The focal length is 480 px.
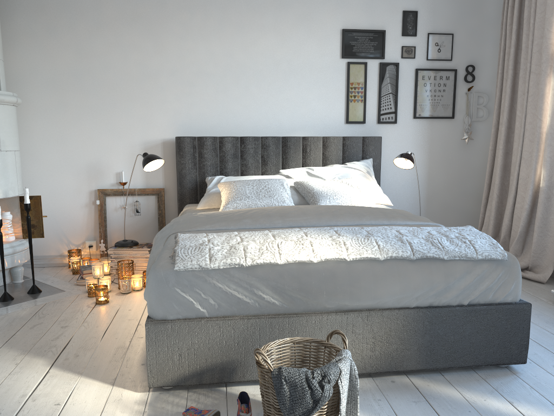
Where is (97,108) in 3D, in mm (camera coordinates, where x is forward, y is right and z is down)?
(3805, -1423, -857)

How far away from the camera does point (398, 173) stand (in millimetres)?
4203

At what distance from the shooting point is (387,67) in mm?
4036

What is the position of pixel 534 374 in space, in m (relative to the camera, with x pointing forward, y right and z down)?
(2.12, 1.14, 0.69)

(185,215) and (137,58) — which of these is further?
(137,58)

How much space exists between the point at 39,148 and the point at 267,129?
182 centimetres

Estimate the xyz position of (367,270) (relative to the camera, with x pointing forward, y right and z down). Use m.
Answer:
(1.97, 0.37, 0.22)

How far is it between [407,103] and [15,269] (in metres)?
3.36

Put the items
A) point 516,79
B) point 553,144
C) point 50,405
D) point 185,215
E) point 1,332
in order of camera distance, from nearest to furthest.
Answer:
point 50,405 → point 1,332 → point 185,215 → point 553,144 → point 516,79

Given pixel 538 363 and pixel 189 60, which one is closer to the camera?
pixel 538 363

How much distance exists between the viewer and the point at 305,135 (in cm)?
405

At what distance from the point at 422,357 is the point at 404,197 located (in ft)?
7.78

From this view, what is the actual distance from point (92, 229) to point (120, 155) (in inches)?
25.8

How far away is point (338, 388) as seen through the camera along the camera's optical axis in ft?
5.12

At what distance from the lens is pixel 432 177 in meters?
4.25

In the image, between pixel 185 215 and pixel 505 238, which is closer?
pixel 185 215

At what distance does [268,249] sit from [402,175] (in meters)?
2.56

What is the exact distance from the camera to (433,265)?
79.3 inches

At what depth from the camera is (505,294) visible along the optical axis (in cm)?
207

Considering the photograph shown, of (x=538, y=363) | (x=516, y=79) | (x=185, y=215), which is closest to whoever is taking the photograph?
(x=538, y=363)

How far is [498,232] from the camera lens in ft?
12.8

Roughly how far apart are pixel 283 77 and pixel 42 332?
2593mm

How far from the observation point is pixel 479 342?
6.84ft
